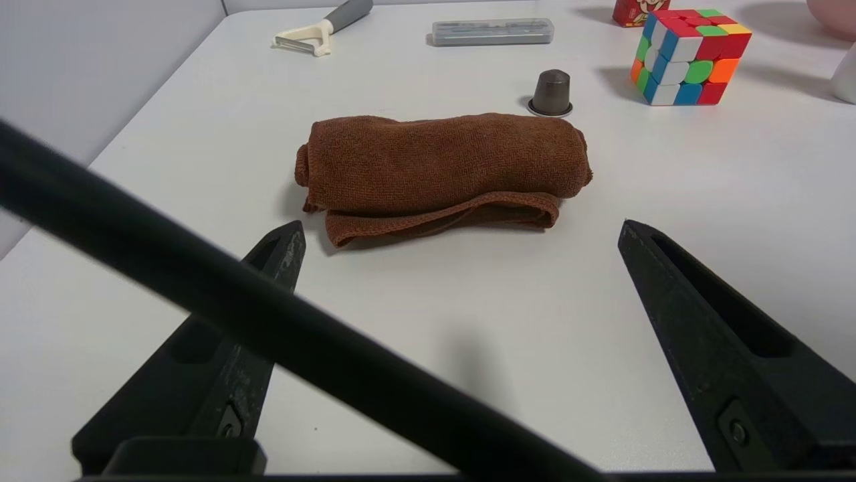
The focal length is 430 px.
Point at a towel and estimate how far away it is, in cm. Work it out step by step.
Location: (441, 175)
Opposite edges: (438, 119), (448, 228)
Size in the image = sqrt((448 - 438)^2 + (228 - 119)^2) = 109 px
Physical size: about 6.3 cm
Depth = focal length * physical size / size in the image = 430 * 6.3 / 109 = 24.9 cm
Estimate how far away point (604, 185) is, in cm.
27.9
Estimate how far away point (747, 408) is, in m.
0.07
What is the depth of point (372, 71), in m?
0.41
